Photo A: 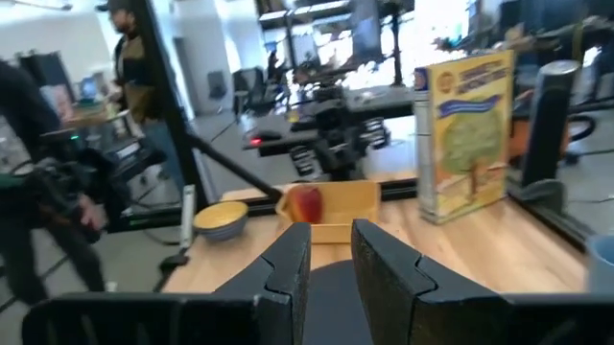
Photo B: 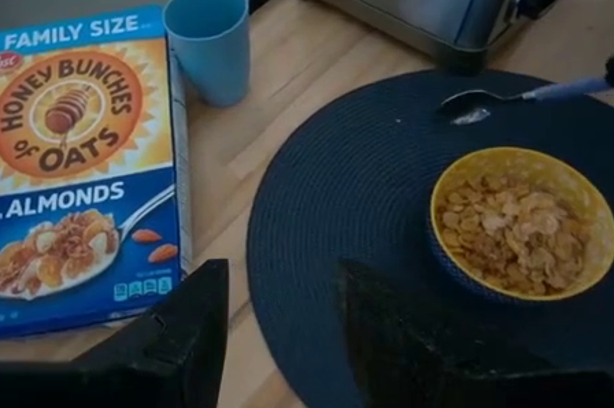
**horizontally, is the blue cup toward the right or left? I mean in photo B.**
Left.

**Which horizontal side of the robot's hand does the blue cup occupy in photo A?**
Right.

